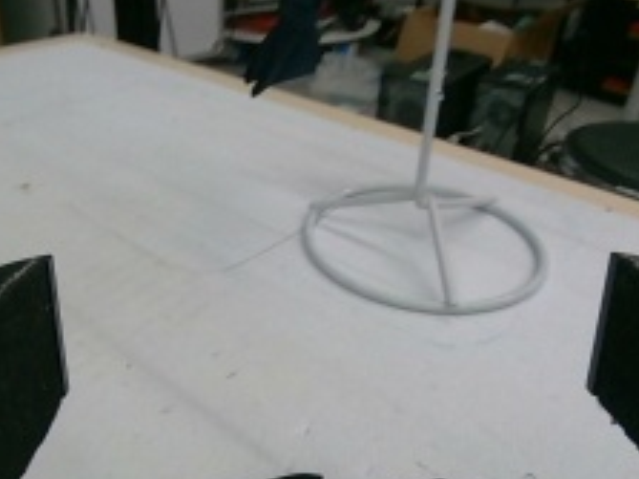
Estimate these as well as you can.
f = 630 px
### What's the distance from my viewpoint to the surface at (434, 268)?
34.9 cm

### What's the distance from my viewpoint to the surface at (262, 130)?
50.5 cm

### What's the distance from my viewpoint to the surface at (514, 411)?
26.0 cm

